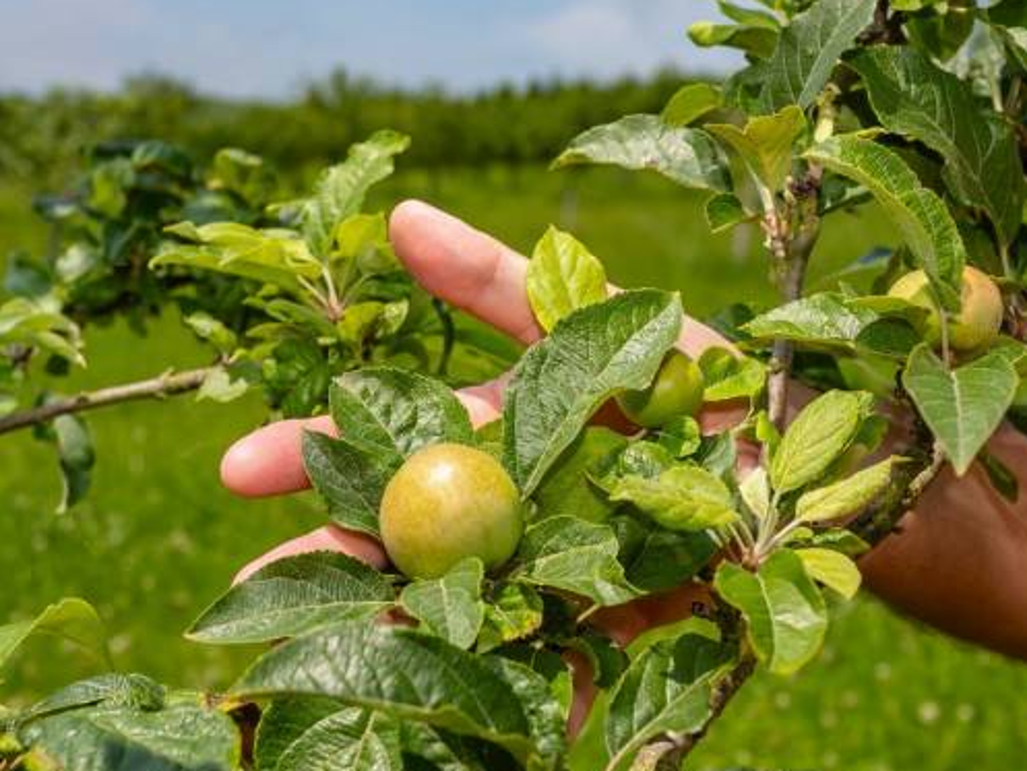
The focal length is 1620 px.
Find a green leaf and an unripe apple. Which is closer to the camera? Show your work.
Green leaf: pixel (393, 681), depth: about 40.8 cm
Unripe apple: pixel (449, 511), depth: about 46.7 cm
Depths: 40.8 < 46.7
Closer to the camera: green leaf
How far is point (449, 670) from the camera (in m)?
0.417
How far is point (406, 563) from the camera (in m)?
0.486
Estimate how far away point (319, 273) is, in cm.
65.1
